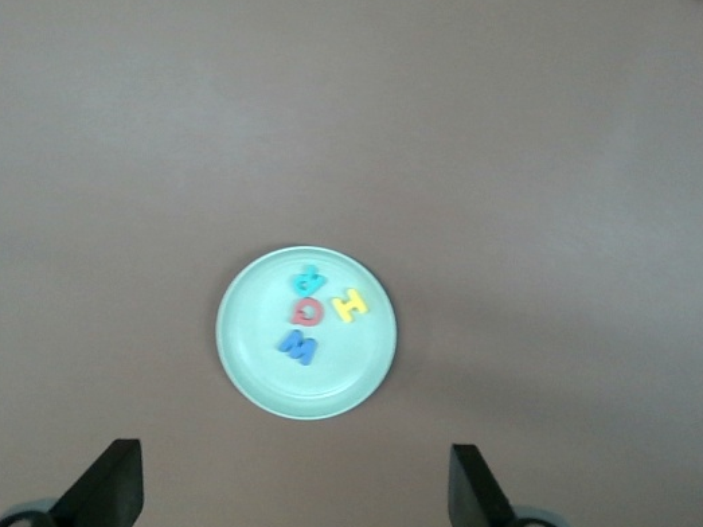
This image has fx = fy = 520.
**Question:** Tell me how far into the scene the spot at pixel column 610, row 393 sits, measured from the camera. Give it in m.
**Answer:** about 0.626 m

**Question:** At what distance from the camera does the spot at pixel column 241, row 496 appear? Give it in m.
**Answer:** about 0.626 m

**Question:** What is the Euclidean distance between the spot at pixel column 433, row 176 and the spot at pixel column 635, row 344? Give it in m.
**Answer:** about 0.310 m

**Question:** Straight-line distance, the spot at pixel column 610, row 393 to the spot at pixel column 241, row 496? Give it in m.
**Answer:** about 0.462 m

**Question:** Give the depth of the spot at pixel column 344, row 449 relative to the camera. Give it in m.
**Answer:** about 0.623 m

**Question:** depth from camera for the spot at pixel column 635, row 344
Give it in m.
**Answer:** about 0.620 m

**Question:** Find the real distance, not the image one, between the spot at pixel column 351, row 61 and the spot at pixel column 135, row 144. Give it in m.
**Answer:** about 0.258 m

